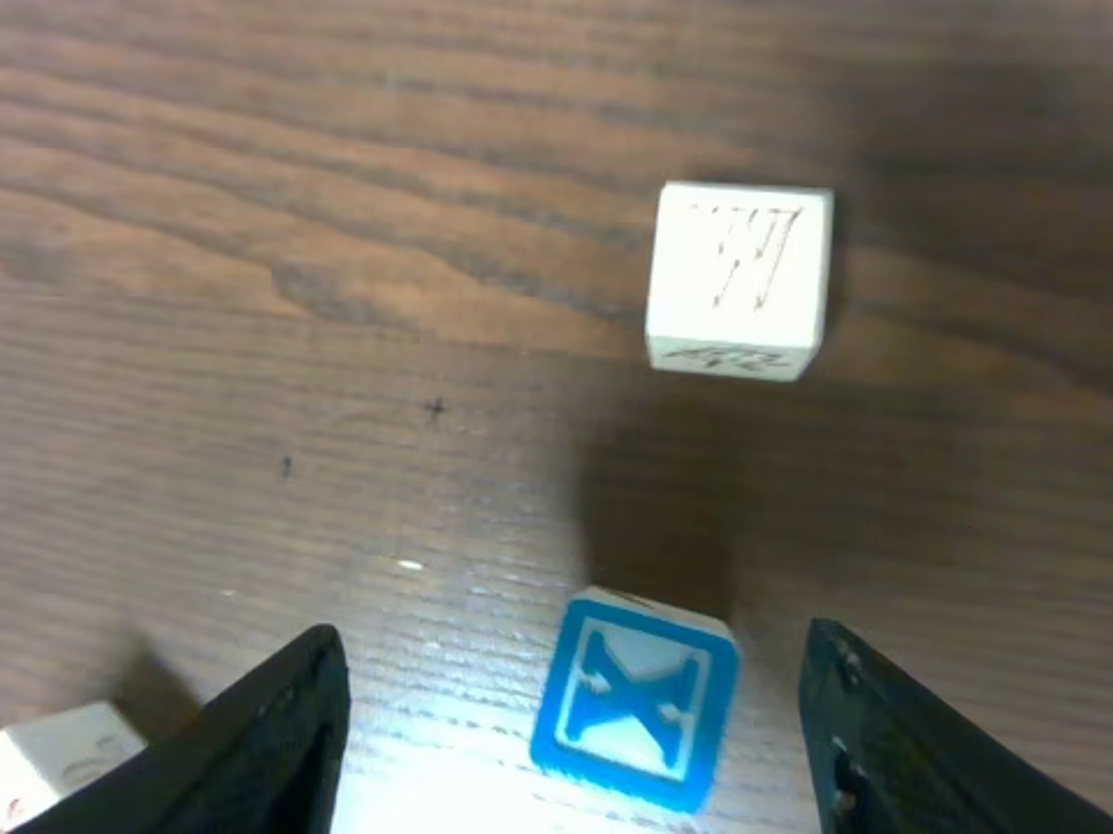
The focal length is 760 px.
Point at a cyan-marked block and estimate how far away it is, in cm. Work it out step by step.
Pixel: (643, 672)
Opposite edges: (550, 676), (725, 721)
Apparent size = √((725 - 550)² + (721 - 676)²) = 181 px
Physical size ≈ 3.0 cm
Depth = focal length · physical size / apparent size = 760 · 3.0 / 181 = 12.6 cm
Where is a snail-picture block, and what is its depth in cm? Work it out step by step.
Pixel: (740, 262)
Opposite edges: (653, 271), (824, 288)
Apparent size = √((824 - 653)² + (288 - 271)²) = 172 px
Physical size ≈ 3.0 cm
Depth = focal length · physical size / apparent size = 760 · 3.0 / 172 = 13.3 cm
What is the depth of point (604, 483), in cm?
16.2
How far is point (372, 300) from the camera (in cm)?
17.8
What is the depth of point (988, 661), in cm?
14.5
